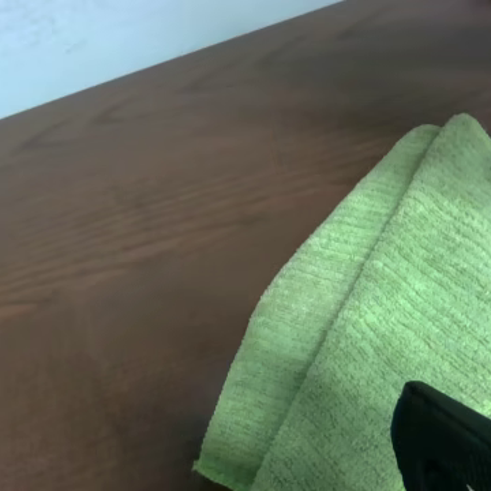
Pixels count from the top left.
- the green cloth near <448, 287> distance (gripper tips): 219mm
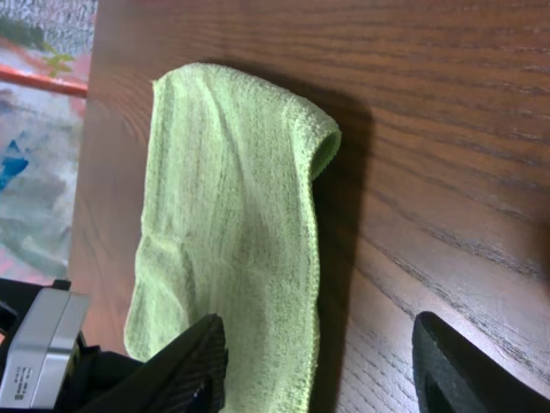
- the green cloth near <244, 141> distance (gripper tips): 153mm
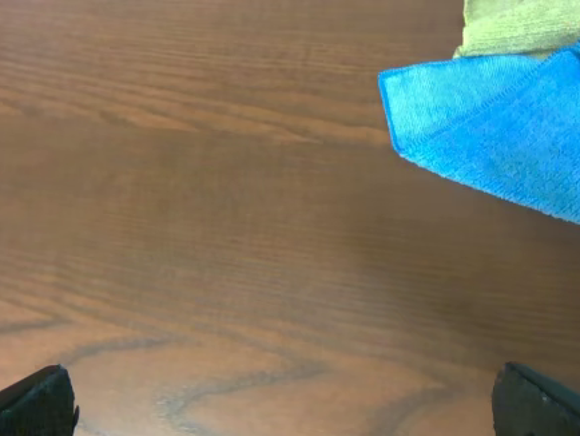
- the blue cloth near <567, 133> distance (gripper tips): 331mm
